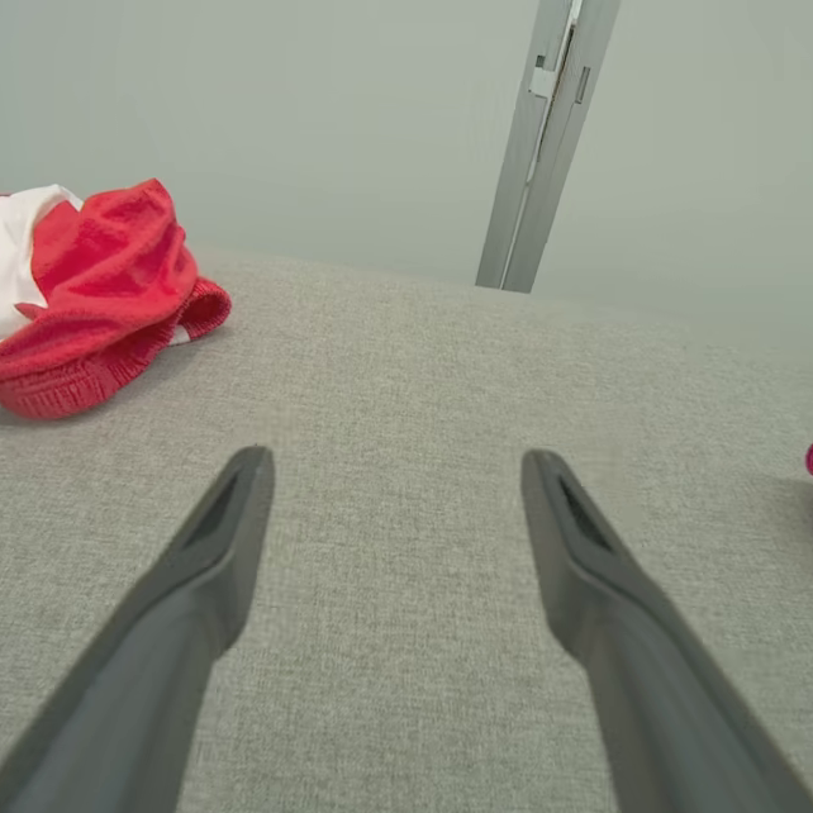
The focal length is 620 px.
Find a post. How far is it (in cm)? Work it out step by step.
Pixel: (537, 141)
Opposite edges: (508, 133), (574, 149)
Span in the image = sqrt((574 - 508)^2 + (149 - 133)^2) = 68 px
Real span ≈ 7.6 cm
Distance from the camera = focal length * real span / span in the image = 620 * 7.6 / 68 = 69.3 cm
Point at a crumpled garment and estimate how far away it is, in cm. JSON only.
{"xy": [75, 279], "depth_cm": 26.7}
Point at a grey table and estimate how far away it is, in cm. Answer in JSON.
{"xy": [391, 369], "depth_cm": 32.9}
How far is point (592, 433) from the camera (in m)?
0.303
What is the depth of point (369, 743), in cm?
17.6
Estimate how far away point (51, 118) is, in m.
0.693
